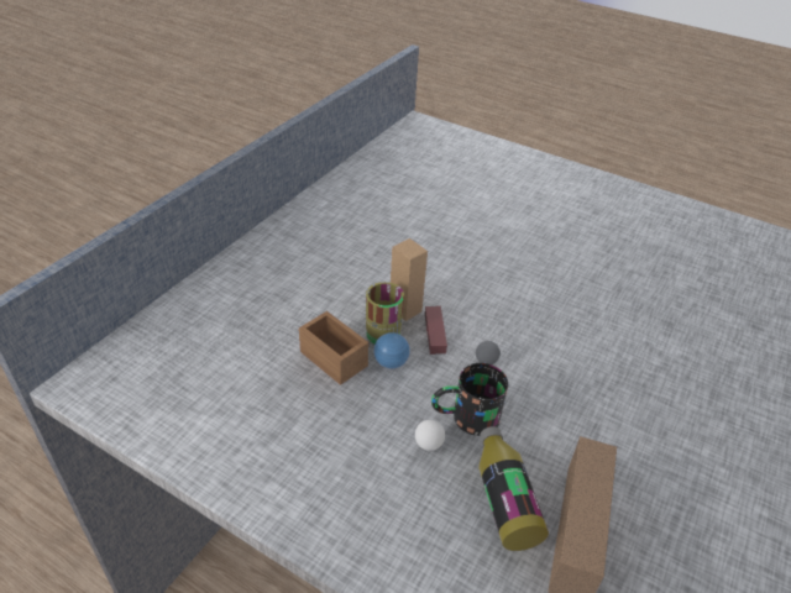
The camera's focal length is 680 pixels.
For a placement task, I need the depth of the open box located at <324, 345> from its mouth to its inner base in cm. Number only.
4.7

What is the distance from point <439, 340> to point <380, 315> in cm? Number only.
11.1

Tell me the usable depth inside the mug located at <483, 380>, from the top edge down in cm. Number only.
7.7

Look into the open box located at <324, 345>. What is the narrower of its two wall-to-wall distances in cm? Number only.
4.4

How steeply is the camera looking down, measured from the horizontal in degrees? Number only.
41

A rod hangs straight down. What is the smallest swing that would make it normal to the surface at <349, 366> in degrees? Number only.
90

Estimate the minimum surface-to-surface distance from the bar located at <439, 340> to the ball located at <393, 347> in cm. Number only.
3.9

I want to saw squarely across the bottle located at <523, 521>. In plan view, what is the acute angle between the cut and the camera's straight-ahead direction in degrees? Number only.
80

